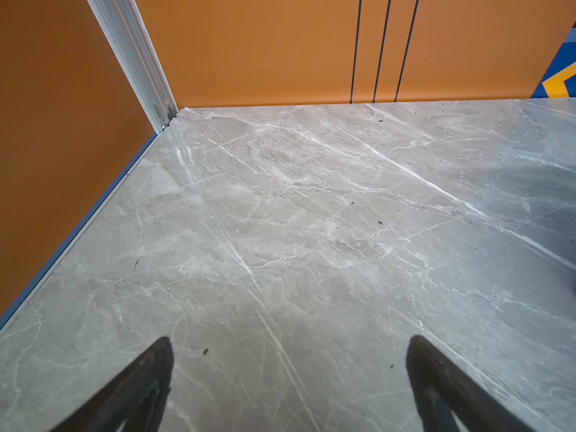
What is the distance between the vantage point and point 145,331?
7.32 inches

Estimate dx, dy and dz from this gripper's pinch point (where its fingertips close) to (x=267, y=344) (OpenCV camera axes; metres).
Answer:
(-0.016, 0.034, 0.076)

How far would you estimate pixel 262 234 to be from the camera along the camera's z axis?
0.763 ft

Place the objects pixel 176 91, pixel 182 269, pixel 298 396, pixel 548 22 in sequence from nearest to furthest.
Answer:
pixel 298 396 < pixel 182 269 < pixel 548 22 < pixel 176 91

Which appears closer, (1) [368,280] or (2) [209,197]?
(1) [368,280]

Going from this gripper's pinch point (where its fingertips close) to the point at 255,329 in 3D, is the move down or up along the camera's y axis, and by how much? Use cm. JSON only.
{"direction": "down", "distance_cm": 2.7}

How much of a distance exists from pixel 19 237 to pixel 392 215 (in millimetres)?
371

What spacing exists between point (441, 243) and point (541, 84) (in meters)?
0.365

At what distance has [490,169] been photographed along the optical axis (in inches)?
10.06

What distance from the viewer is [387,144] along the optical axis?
30.3cm

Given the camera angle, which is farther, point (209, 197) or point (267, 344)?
point (209, 197)

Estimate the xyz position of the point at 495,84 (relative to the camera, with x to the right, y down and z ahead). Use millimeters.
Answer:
(325, -193, 366)

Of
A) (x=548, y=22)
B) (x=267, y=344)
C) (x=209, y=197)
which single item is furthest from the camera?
(x=548, y=22)

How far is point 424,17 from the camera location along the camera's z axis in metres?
0.324

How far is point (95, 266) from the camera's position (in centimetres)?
22.9

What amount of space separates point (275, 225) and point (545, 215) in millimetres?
246

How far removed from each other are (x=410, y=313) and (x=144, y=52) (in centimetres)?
49.8

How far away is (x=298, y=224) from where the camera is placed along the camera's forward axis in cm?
23.7

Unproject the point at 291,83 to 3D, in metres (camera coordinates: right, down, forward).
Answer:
(0.006, -0.210, 0.407)

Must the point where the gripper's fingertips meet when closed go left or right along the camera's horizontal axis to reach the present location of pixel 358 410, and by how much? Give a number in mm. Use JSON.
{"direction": "right", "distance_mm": 40}

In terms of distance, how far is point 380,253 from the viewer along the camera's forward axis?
20.6 cm

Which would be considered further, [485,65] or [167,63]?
[167,63]

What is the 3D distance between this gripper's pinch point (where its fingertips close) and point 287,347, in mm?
81

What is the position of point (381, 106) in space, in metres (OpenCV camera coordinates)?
(0.144, -0.157, 0.365)

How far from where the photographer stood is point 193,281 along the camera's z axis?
209 millimetres

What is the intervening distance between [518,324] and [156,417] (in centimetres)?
21.4

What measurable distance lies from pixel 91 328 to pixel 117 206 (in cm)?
13.5
